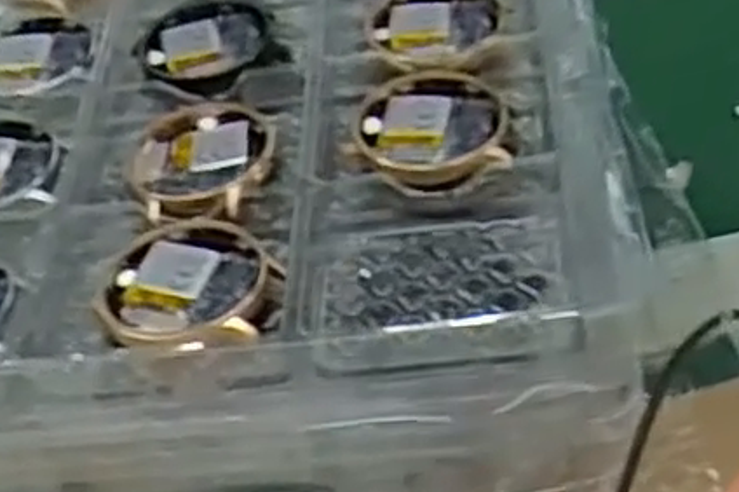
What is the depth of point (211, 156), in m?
0.342
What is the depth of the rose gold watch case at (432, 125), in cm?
33.9
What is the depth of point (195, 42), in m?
0.387
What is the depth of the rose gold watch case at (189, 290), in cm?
30.5
